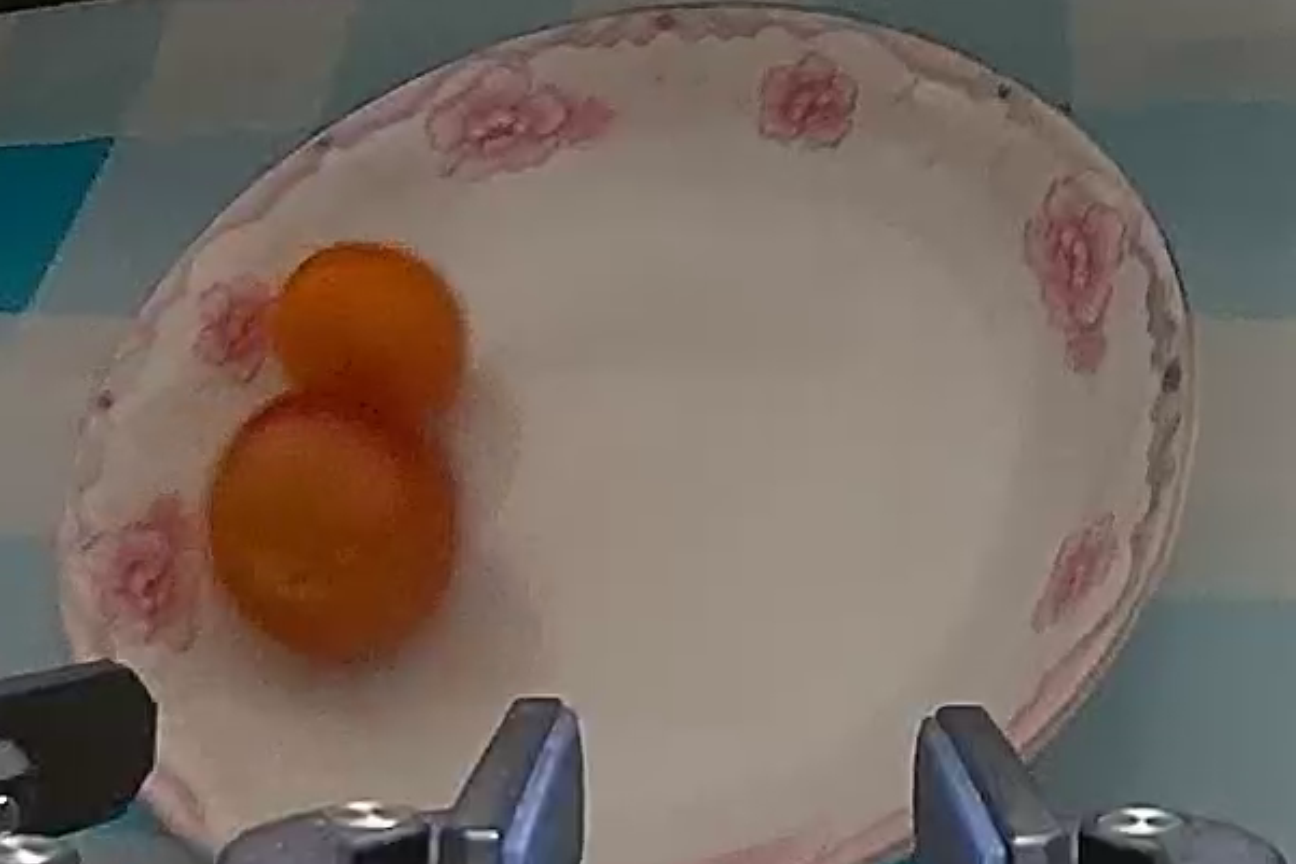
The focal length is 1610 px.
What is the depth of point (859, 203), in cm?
28.9
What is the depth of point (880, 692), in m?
0.232
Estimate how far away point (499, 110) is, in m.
0.307
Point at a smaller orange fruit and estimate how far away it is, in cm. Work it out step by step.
Position in the image: (365, 328)
Edges: (276, 295), (465, 355)
Size in the image = √((465 - 276)² + (355 - 295)²) = 198 px
Actual size ≈ 3.4 cm
Distance = focal length · actual size / size in the image = 1610 · 3.4 / 198 = 27.6 cm
